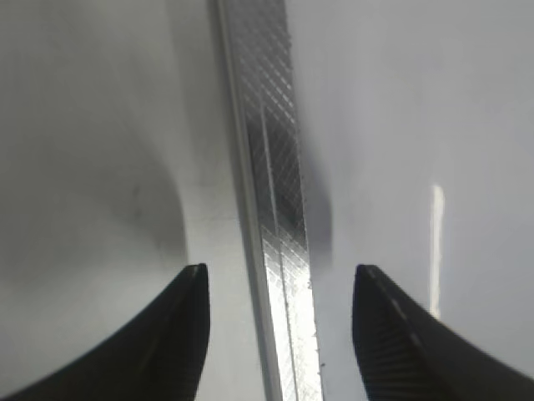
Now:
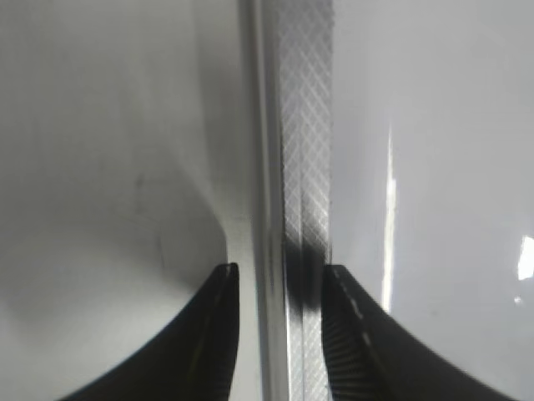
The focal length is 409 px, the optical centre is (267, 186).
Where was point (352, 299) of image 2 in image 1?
on the gripper
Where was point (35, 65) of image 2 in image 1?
[47, 96]
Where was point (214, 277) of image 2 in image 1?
on the gripper
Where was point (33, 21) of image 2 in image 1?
[44, 61]
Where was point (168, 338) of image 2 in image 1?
on the gripper
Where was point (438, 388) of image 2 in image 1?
on the gripper
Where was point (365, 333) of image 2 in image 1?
on the gripper
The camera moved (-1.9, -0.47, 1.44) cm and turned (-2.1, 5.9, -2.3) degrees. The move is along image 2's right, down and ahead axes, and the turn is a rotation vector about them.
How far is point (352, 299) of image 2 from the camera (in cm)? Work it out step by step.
Same point in image 1: it moves with the camera, so can't triangulate
Depth by eye ≈ 9.7 cm
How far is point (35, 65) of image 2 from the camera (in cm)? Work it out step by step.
Same point in image 1: (47, 96)
Lens distortion: small
Corrected for the turn = (47, 96) rotated by (2.1, -5.9, 2.3) degrees = (-9, 63)
Shift in x = -9 - 35 = -44 px
Pixels from centre = -9 - 267 = -276 px
Depth = (focal length * move right - pixels from centre * move ahead) / shift = (409 * (-1.9) - (-276) * 1.44) / (-44) = (-777.1 - (-397.44)) / (-44) = -379.66 / (-44) = 8.6 cm
